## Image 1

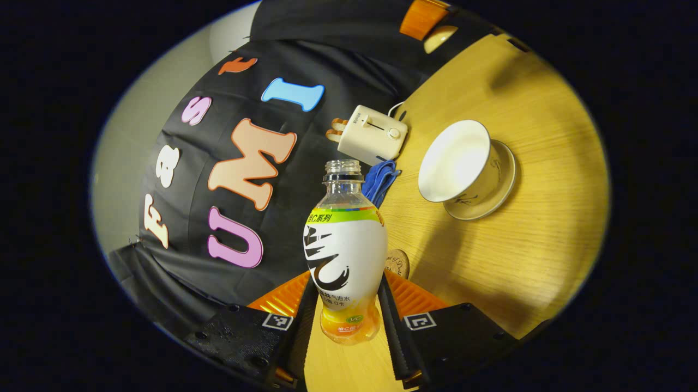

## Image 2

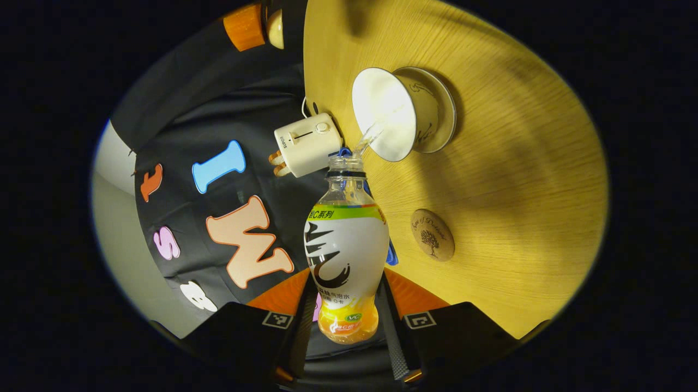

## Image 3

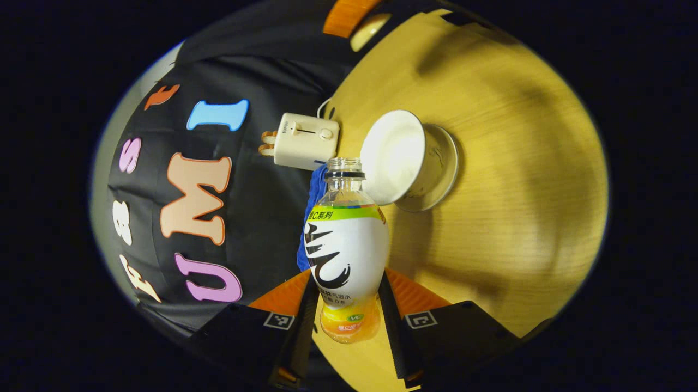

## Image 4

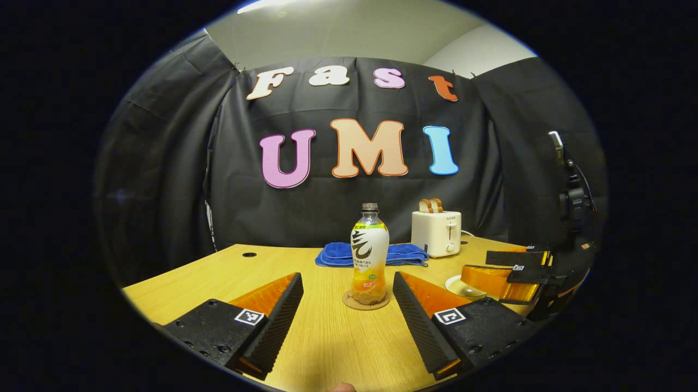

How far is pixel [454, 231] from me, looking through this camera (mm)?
455mm

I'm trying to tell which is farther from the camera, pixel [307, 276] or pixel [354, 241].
pixel [307, 276]

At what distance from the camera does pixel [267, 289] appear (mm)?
104mm

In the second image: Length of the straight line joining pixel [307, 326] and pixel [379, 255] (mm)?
68mm

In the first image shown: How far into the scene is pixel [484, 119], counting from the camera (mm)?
148mm

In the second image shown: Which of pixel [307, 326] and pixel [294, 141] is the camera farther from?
pixel [294, 141]

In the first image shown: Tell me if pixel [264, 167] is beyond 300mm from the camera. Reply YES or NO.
YES

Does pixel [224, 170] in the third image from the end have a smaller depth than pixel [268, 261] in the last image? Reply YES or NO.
NO

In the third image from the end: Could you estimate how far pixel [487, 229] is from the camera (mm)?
127mm

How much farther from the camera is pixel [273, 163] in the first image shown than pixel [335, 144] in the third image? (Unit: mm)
210mm

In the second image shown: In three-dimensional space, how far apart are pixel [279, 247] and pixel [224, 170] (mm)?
442mm

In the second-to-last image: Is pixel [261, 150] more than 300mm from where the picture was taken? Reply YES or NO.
YES

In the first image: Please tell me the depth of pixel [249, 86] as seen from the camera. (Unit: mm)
575mm

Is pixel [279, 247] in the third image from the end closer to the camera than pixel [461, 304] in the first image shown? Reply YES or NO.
NO

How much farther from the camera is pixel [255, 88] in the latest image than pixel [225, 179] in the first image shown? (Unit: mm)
129mm

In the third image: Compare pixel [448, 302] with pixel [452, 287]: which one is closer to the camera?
pixel [448, 302]

